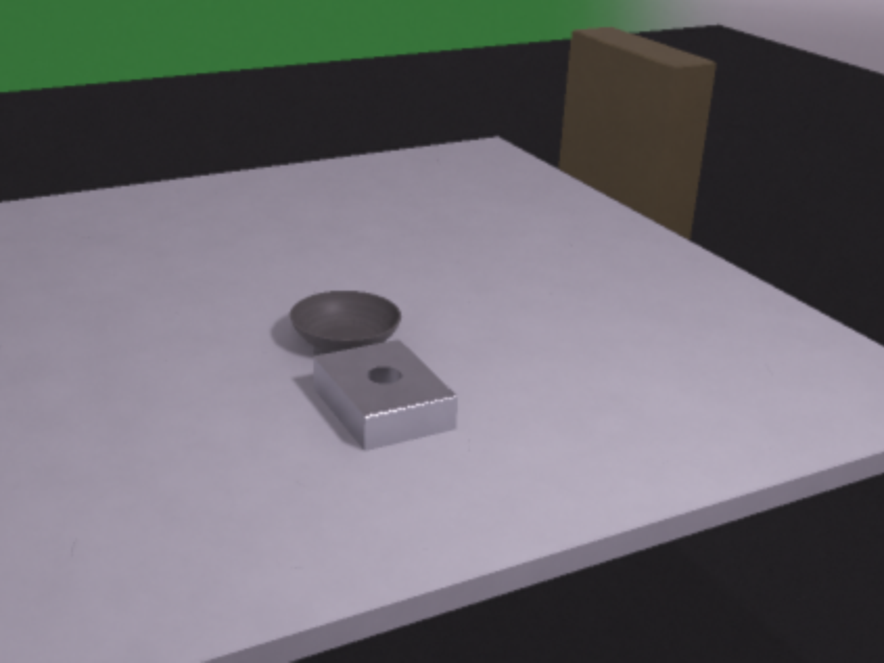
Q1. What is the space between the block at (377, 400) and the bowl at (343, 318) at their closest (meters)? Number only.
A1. 0.020

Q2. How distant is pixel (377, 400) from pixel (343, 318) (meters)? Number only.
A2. 0.235

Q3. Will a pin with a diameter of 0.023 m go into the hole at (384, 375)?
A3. Yep.

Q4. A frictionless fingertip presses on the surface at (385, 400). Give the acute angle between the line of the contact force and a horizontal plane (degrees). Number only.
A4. 89

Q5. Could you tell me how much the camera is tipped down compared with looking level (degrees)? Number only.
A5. 27

